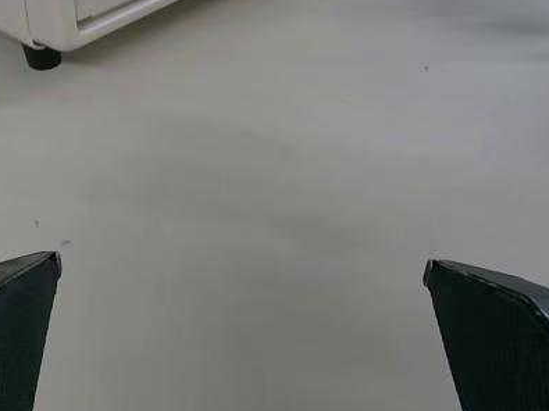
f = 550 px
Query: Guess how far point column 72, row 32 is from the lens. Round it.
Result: The camera is 27 cm from point column 72, row 32.
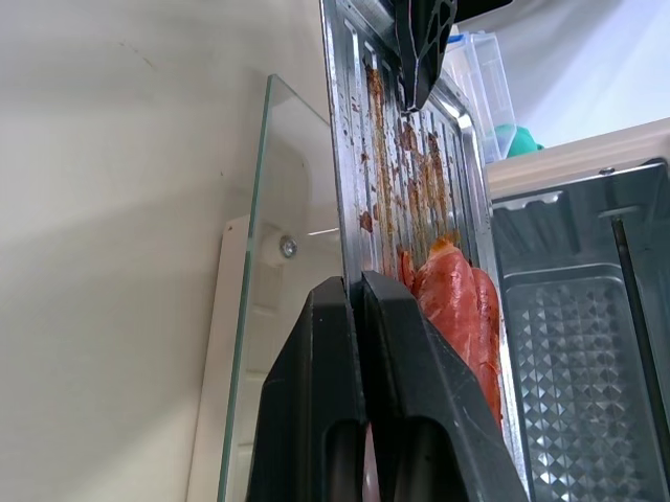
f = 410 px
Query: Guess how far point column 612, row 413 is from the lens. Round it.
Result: The camera is 32 cm from point column 612, row 413.
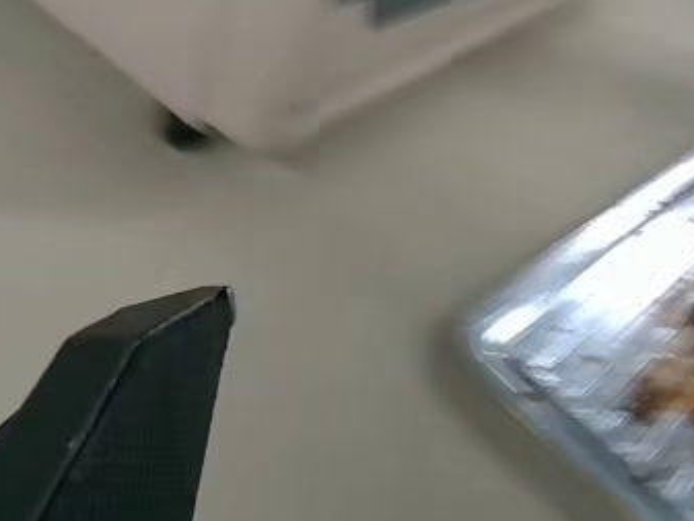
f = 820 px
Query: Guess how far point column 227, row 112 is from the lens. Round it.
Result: The camera is 22 cm from point column 227, row 112.
